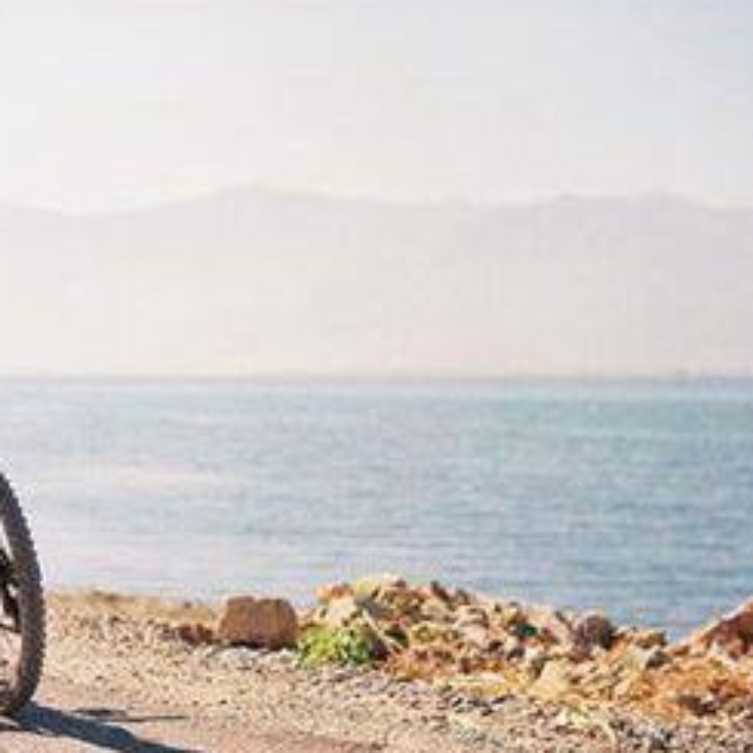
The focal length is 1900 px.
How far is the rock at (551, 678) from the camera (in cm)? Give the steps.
Opposite edges: (530, 687), (572, 686)
True size ~ 22.7 cm
Size in pixels = sqrt((572 - 530)**2 + (687 - 686)**2) = 42 px
Depth = focal length * true size / size in pixels = 1900 * 22.7 / 42 = 1026.9 cm
